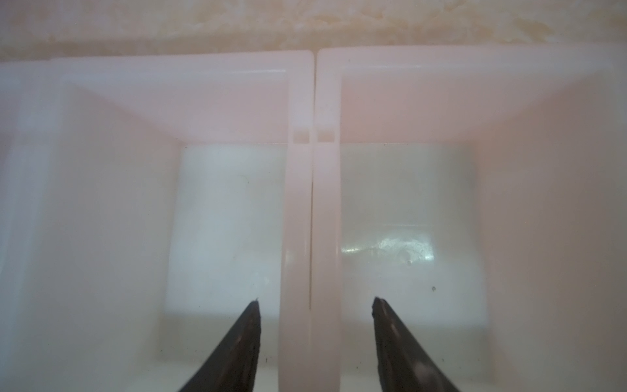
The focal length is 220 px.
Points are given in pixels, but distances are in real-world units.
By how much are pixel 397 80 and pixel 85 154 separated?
0.475 feet

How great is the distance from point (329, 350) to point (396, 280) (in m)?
0.087

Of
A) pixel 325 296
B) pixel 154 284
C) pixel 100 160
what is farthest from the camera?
pixel 154 284

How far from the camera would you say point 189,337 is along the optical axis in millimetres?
150

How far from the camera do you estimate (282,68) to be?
90 millimetres

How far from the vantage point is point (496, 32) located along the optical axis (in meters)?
0.171

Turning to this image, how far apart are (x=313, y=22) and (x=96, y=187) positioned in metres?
0.185

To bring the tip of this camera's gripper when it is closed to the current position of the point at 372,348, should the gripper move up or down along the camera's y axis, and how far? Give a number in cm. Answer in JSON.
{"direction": "down", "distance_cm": 4.5}

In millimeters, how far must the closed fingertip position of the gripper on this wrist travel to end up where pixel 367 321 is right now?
67

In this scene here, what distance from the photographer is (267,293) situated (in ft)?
0.495

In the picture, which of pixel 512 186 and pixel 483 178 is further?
pixel 483 178

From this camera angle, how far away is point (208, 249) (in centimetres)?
15.8

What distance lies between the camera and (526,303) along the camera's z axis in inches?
4.43

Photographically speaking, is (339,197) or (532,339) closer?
(339,197)

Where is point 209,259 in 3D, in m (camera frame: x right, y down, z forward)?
(-0.076, 0.048, 0.157)

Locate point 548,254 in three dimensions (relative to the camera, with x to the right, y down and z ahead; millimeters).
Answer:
(109, 29, 102)

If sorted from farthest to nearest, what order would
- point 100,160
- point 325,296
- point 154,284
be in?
1. point 154,284
2. point 100,160
3. point 325,296

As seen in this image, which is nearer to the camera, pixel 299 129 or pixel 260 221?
pixel 299 129

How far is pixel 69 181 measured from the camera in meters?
0.097

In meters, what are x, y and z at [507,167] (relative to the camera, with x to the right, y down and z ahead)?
(0.110, -0.011, 0.126)

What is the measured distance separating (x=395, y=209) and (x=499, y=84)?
8.5 cm

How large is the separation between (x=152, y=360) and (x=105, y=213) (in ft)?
0.325

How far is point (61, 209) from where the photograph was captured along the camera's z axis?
94mm

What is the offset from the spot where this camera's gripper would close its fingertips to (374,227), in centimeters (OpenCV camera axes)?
(4.2, -2.5, 5.8)

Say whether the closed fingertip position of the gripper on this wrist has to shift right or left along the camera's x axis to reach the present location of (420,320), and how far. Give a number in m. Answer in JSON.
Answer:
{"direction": "right", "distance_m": 0.068}

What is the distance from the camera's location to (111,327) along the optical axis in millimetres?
116

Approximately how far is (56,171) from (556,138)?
0.718 feet
